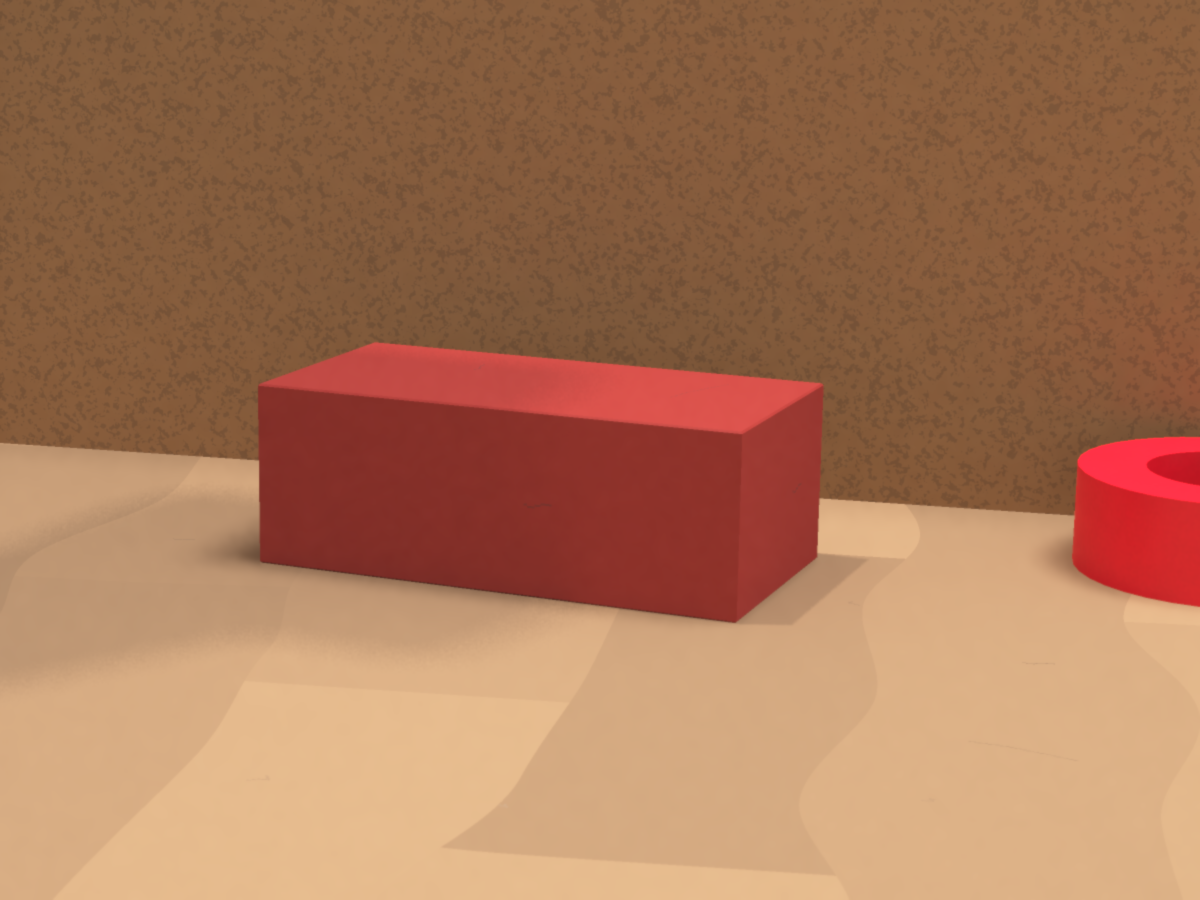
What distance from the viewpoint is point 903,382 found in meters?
0.529

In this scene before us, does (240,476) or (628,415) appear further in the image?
(240,476)

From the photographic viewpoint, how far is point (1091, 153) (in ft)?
1.678

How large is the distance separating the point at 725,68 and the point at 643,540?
119mm

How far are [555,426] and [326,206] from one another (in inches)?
4.59

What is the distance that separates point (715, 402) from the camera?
46.4 centimetres

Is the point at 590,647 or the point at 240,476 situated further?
the point at 240,476

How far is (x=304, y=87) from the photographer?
21.38 inches

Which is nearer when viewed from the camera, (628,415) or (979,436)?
(628,415)

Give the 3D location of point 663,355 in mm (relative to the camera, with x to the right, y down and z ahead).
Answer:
(13, -20, 539)

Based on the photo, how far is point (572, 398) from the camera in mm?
466

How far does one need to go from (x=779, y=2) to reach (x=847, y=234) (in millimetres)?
48

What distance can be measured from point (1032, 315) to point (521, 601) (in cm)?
12.9

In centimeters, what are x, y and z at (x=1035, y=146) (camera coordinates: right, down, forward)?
(8.6, -6.0, 51.4)

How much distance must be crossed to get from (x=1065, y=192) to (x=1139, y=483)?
70 mm

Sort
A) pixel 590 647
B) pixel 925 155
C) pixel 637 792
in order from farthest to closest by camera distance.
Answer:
pixel 925 155, pixel 590 647, pixel 637 792

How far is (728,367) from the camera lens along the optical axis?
0.536 meters

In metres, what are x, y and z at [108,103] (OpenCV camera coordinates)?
(-0.105, -0.074, 0.553)

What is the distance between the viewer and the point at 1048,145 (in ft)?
1.683

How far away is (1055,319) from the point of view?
0.520m

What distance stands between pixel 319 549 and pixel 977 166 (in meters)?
0.152

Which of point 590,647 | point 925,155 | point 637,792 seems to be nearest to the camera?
point 637,792

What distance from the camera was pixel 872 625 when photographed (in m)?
0.449
